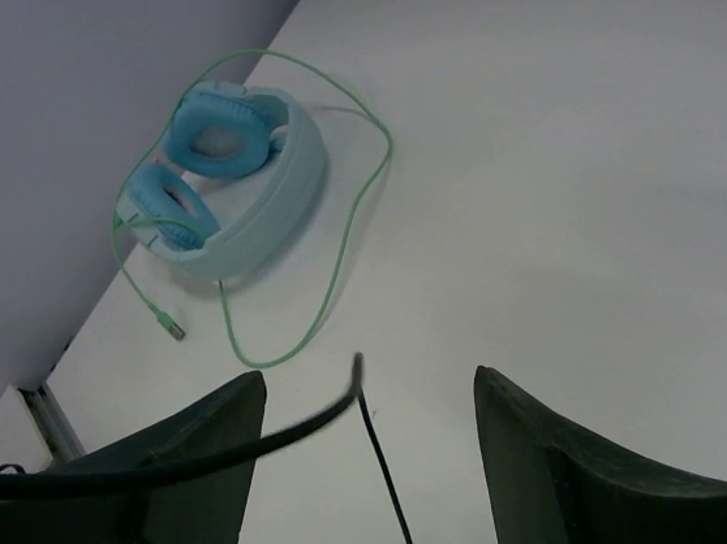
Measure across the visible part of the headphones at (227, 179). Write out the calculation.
Actual size ≈ 17.6 cm
Opposite edges: (172, 263), (285, 93)
Size in the image = √((285 − 172)² + (263 − 93)²) = 204 px
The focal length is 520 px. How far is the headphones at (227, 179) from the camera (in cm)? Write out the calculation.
Depth = focal length × actual size ÷ size in the image = 520 × 17.6 ÷ 204 = 44.9 cm
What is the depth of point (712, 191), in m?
0.27
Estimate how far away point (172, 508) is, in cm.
8.7
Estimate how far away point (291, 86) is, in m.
0.56
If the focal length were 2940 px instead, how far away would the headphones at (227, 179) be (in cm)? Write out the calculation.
Depth = focal length × actual size ÷ size in the image = 2940 × 17.6 ÷ 204 = 253.6 cm
